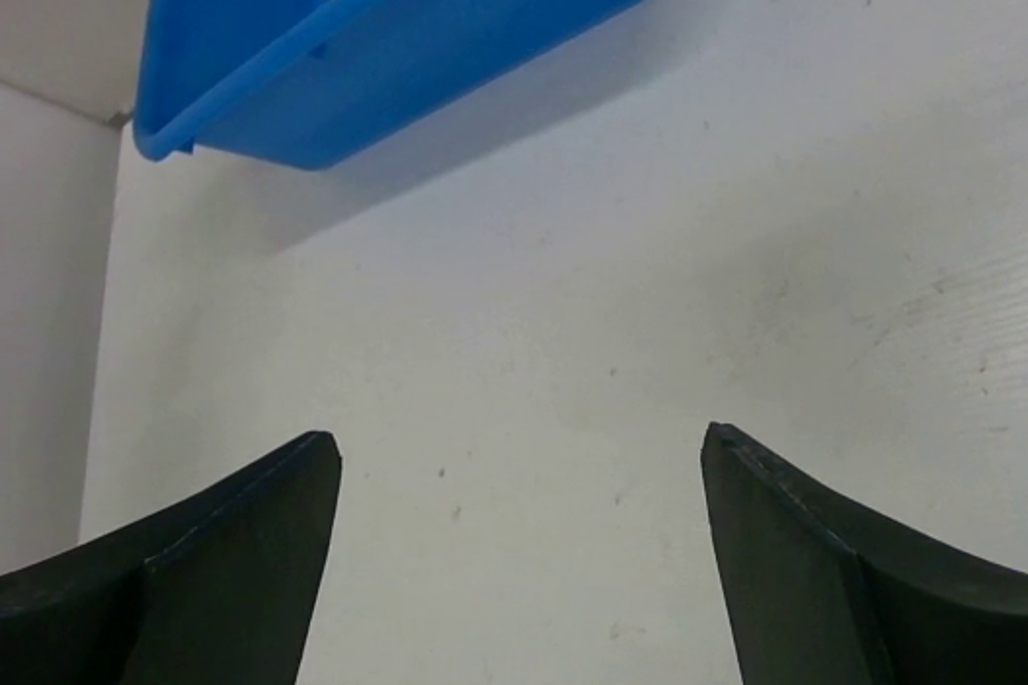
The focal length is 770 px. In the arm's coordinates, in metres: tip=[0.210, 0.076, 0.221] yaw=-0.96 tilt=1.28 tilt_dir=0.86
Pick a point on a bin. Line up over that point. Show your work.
Bin: at (406, 26)
Spot straight below the gripper: (868, 512)
Gap right in the picture ≈ -0.180 m
Gap up in the picture ≈ 0.269 m
Picture right, in the arm's axes = (cos(yaw), sin(yaw)) = (cos(-0.96), sin(-0.96)) = (0.574, -0.819)
Picture up, in the arm's axes = (-sin(yaw), cos(yaw)) = (0.819, 0.574)
Move = gap right * picture right + gap up * picture up = -0.180 * (0.574, -0.819) + 0.269 * (0.819, 0.574) = (0.117, 0.302) m
Goal = tip + move = (0.210, 0.076) + (0.117, 0.302) = (0.327, 0.378) m
Distance to move = sqrt(0.117^2 + 0.302^2) = 0.324 m
Already lined up (within 0.02 m)? 0.324 >= 0.02, so no
